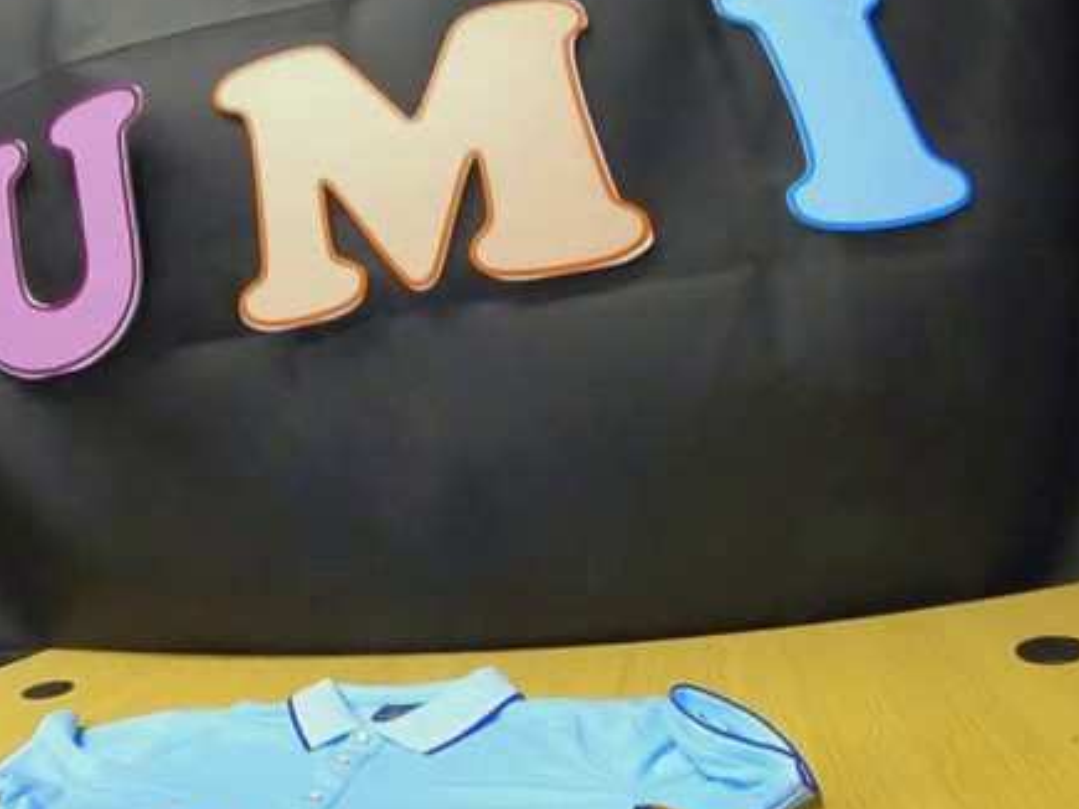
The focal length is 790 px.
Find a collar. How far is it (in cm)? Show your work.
Position in the image: (323, 713)
Edge pixels: (290, 724), (505, 705)
Size in pixels = √((505 − 290)² + (724 − 705)²) = 216 px
Real size ≈ 15.6 cm
Depth = focal length × real size / size in pixels = 790 × 15.6 / 216 = 57.1 cm
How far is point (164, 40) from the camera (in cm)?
66.5
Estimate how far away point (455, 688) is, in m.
0.579
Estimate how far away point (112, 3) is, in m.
0.671
